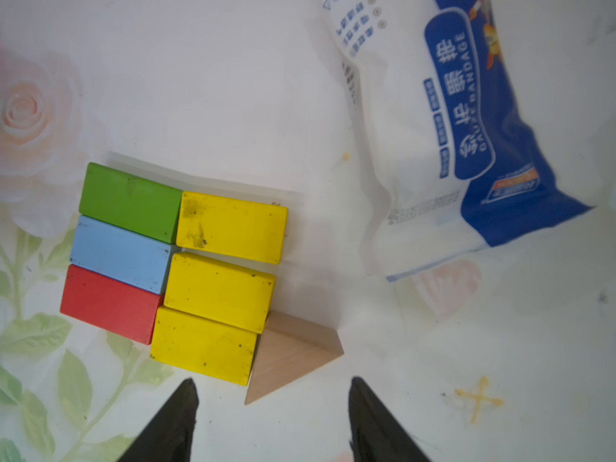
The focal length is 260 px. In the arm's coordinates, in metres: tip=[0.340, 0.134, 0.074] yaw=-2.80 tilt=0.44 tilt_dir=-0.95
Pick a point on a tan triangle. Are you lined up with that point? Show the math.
Tan triangle: at (293, 352)
Where the gripper would land: (282, 344)
Error right in the image: about 0.006 m
Error up in the image: about -0.003 m
Image right, in the arm's axes = (cos(yaw), sin(yaw)) = (cos(-2.80), sin(-2.80)) = (-0.942, -0.335)
Image up, in the arm's axes = (-sin(yaw), cos(yaw)) = (0.335, -0.942)
Move = error right * image right + error up * image up = 0.006 * (-0.942, -0.335) + (-0.003) * (0.335, -0.942) = (-0.007, 0.001) m
Target = tip + move = (0.340, 0.134) + (-0.007, 0.001) = (0.333, 0.135) m
Distance to move = sqrt((-0.007)^2 + 0.001^2) = 0.007 m
Lined up (within 0.02 m)? 0.007 < 0.02, so yes
